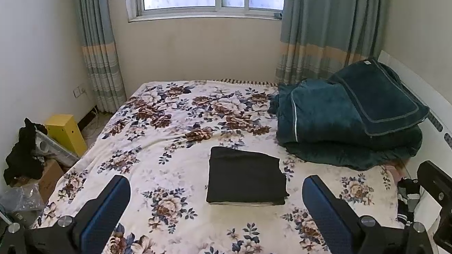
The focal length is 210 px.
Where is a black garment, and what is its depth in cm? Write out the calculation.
Position in the image: (245, 176)
Endpoints: (208, 174), (286, 177)
Apparent span = √((286 − 208)² + (177 − 174)²) = 78 px
Actual span ≈ 32.0 cm
Distance from the camera = focal length × actual span ÷ apparent span = 210 × 32.0 ÷ 78 = 86.2 cm
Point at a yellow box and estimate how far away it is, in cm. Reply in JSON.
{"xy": [66, 131], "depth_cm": 137.7}
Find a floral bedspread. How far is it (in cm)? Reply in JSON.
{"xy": [179, 252], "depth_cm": 59.0}
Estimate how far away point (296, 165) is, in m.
0.912
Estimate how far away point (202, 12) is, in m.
1.628
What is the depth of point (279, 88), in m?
1.386
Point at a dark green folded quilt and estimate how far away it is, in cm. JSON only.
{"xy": [347, 122], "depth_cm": 80.2}
